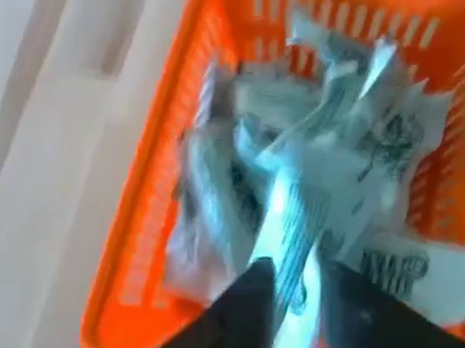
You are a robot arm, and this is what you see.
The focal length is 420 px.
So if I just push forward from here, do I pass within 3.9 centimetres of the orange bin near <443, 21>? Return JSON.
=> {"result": false}
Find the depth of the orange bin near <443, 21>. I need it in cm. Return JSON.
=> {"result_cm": 15.4}
